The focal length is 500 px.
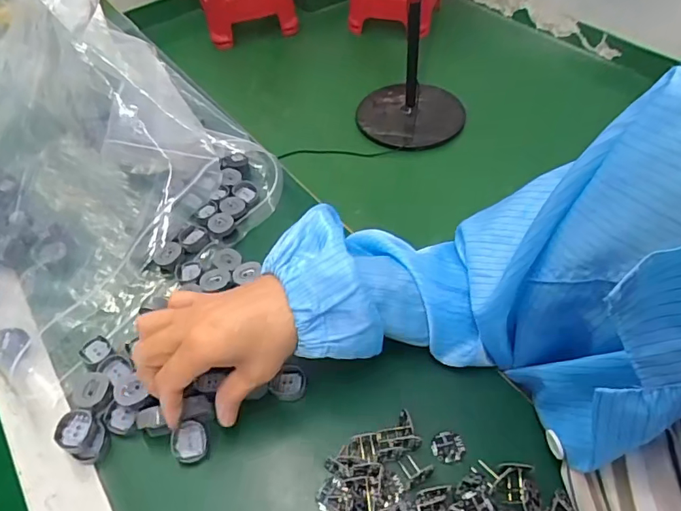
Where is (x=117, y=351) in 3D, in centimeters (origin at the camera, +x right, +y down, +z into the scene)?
(-19.1, 8.2, 42.6)

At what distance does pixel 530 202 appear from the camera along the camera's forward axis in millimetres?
376

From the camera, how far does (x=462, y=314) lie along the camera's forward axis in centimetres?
39.2

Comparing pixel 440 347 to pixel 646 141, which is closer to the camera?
pixel 646 141

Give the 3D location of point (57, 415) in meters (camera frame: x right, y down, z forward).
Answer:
(-0.224, 0.127, 0.393)

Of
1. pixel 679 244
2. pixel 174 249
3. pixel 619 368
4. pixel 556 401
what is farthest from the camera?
pixel 174 249

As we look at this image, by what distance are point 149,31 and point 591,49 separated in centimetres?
190.8

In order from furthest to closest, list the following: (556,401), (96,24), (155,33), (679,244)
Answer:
(155,33) → (96,24) → (556,401) → (679,244)

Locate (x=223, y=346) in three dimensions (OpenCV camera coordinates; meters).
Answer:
(-0.078, 0.061, 0.330)

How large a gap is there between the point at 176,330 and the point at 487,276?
23.1 centimetres

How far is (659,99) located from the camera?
0.240 metres

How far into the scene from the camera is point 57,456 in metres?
0.375

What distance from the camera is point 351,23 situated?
2.137 metres

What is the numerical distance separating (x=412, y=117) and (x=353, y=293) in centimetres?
147.5

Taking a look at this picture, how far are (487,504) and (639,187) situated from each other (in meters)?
0.219

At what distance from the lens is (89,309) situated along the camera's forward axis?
0.465 meters

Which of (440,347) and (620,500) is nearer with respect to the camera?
(620,500)

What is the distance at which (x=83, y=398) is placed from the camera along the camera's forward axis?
1.249 ft

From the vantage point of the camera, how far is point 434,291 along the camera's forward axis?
38.4cm

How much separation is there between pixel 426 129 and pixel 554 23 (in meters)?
0.865

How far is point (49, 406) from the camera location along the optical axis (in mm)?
398

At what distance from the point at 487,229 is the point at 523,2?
211.4 centimetres

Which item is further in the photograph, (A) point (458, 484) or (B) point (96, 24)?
(B) point (96, 24)
